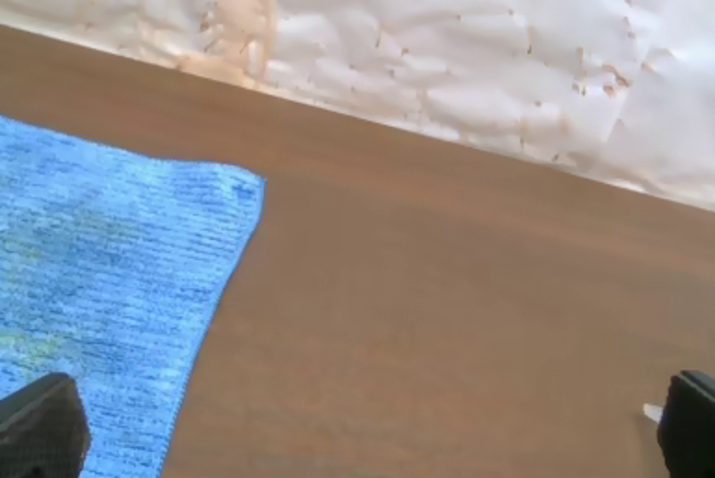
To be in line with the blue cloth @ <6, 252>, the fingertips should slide 8.1 inches to the left.
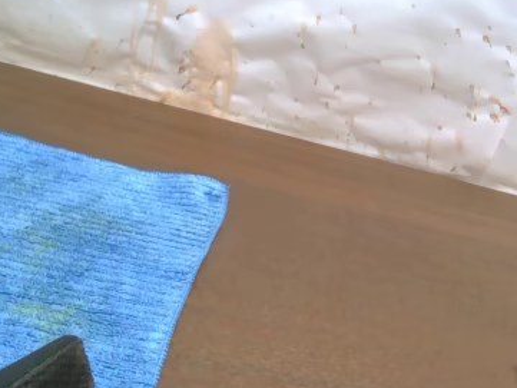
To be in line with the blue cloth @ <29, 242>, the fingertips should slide 8.1 inches to the left.
